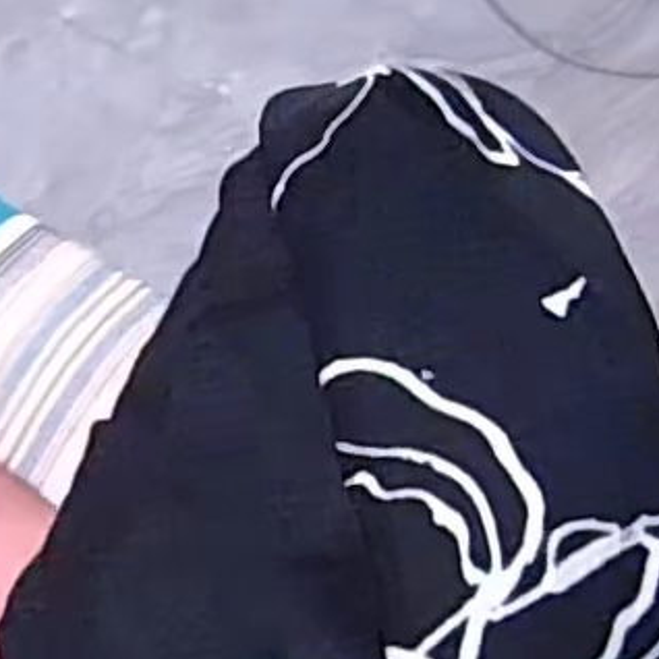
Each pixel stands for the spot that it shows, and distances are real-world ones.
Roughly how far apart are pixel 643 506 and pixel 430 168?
3.34 inches

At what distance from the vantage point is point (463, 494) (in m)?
0.225

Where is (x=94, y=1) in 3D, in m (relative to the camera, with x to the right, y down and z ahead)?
(-0.249, -0.346, 1.179)

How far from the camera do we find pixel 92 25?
1.158m

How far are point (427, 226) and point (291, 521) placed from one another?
2.70 inches

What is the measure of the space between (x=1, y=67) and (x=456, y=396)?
3.343 ft

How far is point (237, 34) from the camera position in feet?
3.701

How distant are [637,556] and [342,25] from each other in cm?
97.5

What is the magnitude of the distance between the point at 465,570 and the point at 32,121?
0.941 m

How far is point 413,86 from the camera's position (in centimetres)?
27.1

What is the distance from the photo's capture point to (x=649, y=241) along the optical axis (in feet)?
3.516

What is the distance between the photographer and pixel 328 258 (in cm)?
25.4

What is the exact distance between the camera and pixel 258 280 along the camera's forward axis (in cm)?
26.4

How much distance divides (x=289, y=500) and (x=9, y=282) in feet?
1.100

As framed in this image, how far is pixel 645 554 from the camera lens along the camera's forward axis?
239mm

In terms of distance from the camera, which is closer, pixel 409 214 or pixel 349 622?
pixel 349 622

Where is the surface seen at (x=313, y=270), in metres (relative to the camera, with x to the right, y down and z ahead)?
(-0.003, -0.013, 0.255)

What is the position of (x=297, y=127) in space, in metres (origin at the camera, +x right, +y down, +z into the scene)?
(-0.007, -0.047, 0.264)

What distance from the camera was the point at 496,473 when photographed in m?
0.227
